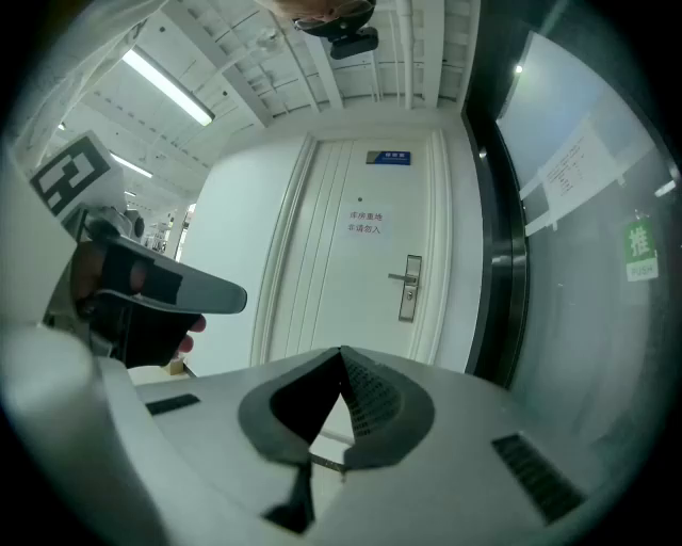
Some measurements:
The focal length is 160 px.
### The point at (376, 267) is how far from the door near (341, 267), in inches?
About 7.7 in

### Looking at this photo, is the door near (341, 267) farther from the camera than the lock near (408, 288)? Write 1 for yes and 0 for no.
1

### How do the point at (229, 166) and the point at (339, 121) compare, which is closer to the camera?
The point at (339, 121)

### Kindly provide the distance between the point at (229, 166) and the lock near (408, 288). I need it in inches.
About 82.9 in

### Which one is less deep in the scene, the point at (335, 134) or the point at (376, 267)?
The point at (376, 267)

